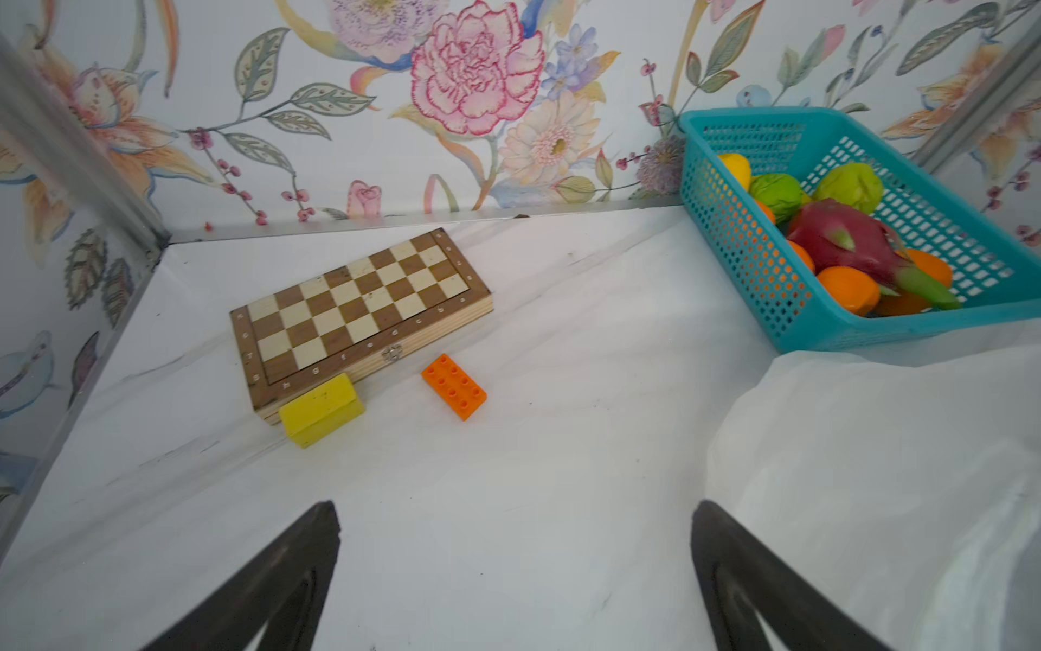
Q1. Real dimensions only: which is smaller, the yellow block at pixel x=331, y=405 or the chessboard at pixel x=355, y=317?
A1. The yellow block.

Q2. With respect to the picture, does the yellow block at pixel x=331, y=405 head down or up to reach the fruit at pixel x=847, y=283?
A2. Up.

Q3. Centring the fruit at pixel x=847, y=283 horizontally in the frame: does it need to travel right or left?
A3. Left.

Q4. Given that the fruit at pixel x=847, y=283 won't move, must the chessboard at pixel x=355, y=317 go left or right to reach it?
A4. Right.

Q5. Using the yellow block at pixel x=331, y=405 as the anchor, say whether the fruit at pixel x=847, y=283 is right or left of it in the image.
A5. Right.

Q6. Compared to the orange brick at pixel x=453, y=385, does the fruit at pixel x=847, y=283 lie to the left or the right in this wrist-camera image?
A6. Right.

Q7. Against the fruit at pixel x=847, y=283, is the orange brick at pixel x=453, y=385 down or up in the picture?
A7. Down.

